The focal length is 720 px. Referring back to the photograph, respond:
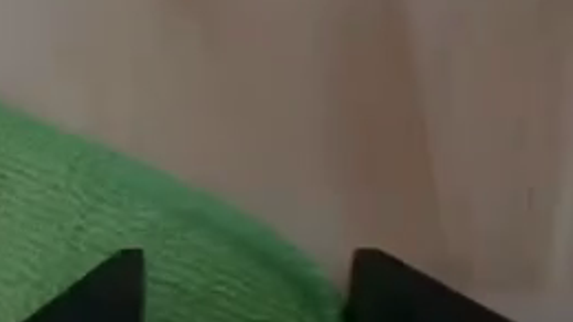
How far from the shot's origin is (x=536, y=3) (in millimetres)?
130

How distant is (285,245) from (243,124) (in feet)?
0.075

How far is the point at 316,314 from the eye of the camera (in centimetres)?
11.0

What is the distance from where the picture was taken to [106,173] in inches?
4.75

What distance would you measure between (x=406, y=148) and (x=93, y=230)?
0.054m

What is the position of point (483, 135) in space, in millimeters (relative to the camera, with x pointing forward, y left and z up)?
(121, -32, 4)

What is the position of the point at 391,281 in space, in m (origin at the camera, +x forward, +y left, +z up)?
(0.094, -0.013, -0.016)

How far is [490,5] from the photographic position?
0.426 feet

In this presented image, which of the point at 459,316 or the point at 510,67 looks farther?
the point at 510,67

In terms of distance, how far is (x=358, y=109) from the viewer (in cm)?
12.4

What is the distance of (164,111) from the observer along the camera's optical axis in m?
0.125

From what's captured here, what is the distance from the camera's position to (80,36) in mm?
132

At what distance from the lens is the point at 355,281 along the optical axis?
0.105 meters

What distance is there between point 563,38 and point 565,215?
31 millimetres

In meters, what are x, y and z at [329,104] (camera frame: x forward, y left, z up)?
(0.124, -0.007, 0.010)

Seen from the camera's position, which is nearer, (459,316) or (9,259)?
(459,316)

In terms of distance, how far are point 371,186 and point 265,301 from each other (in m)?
0.025

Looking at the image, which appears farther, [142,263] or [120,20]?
[120,20]

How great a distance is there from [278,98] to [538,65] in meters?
0.044

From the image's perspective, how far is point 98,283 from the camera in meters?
0.087
